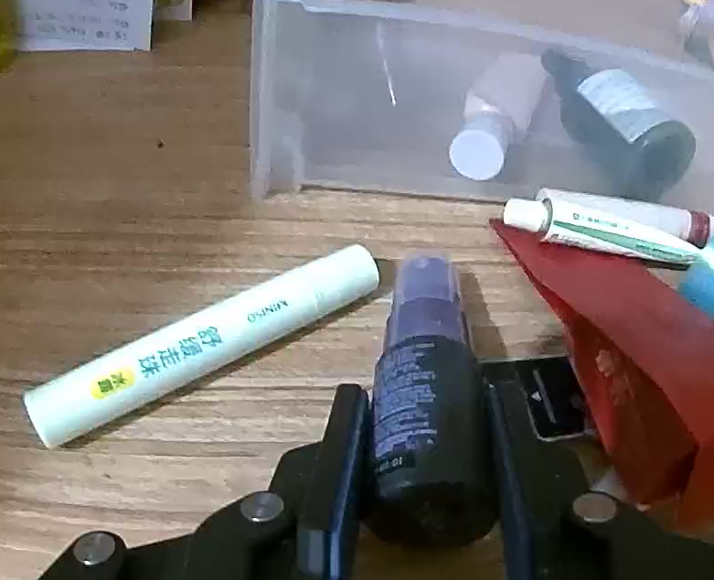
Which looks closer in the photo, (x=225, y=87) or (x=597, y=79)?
(x=597, y=79)

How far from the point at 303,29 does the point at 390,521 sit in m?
0.132

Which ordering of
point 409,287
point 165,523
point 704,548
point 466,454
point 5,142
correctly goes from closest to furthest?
point 704,548, point 466,454, point 165,523, point 409,287, point 5,142

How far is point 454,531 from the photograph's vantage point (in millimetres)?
95

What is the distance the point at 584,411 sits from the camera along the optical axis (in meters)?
0.140

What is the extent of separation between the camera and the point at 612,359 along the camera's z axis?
122 millimetres

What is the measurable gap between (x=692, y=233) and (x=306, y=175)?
0.513 ft

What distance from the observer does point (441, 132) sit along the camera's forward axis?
18.4 cm

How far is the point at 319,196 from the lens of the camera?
8.08 inches

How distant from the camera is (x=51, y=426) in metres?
0.119

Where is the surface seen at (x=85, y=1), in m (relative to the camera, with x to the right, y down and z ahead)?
(-0.154, -0.152, 0.252)

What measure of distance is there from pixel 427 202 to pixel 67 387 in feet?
0.465

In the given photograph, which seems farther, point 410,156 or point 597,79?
point 410,156

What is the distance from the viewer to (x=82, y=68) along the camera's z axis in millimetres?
257

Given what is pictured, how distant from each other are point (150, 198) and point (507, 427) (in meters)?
0.152

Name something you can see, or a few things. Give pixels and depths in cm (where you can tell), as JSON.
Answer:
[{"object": "clear plastic bin", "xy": [522, 98]}, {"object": "pale green stick", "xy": [202, 354], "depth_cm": 14.0}, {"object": "red box", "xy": [650, 391], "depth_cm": 10.8}, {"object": "toothpaste tube", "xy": [613, 221], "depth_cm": 18.5}, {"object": "dark purple spray bottle", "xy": [426, 400], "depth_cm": 10.5}]

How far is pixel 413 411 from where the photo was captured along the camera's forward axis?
0.103 m

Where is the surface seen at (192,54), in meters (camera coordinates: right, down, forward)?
(-0.091, -0.124, 0.274)
